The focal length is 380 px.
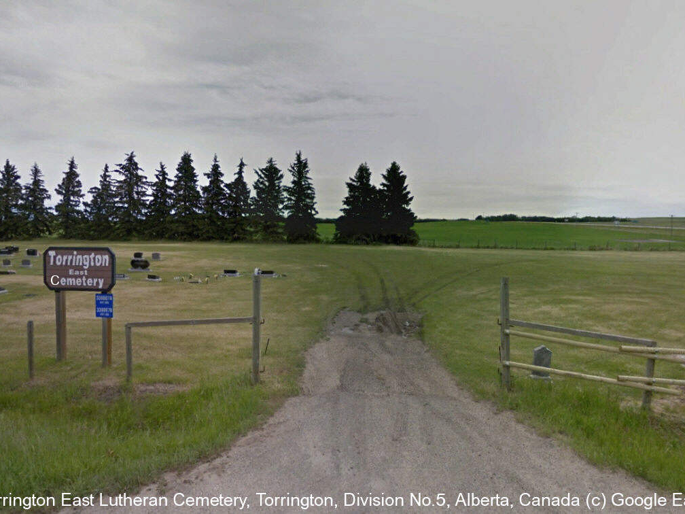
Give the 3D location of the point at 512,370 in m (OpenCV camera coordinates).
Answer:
(3.51, 2.33, 7.65)

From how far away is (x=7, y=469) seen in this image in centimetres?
383

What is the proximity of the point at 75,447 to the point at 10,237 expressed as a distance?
80483mm

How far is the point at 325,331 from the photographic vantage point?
35.8ft

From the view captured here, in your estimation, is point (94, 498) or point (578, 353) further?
point (578, 353)

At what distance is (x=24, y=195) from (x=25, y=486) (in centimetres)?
8256

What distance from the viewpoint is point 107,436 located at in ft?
16.5

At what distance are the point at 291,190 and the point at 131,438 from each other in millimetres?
58985

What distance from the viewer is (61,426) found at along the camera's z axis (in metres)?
5.22

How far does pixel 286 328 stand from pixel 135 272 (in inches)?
627

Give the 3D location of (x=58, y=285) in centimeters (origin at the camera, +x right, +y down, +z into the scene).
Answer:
(-595, 60, 808)

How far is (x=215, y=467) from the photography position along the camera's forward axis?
3.98 m

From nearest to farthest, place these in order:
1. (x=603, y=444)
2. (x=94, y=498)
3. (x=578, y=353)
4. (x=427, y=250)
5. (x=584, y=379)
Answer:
(x=94, y=498) < (x=603, y=444) < (x=584, y=379) < (x=578, y=353) < (x=427, y=250)

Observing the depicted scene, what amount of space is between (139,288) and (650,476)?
19.2 metres

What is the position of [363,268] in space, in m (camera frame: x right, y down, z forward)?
(1.51, 0.83, 26.22)

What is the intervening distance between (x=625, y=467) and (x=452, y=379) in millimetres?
3221

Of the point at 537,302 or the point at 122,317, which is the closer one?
the point at 122,317

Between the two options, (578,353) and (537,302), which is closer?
(578,353)

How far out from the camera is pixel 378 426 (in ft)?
16.3

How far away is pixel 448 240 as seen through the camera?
231 feet

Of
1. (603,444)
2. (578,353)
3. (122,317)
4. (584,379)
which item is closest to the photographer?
(603,444)

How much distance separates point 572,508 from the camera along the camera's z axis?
3320mm

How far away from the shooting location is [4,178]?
222 feet
